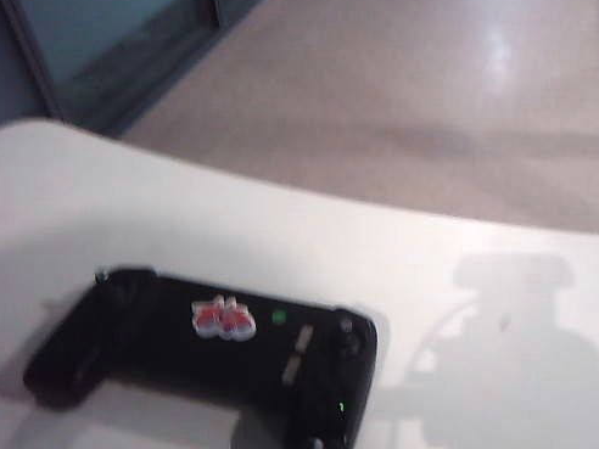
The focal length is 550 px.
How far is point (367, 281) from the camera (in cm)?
45.7
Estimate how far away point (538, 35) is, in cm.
217.7
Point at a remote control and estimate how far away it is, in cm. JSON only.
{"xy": [208, 337], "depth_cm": 38.3}
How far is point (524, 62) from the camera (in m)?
2.028
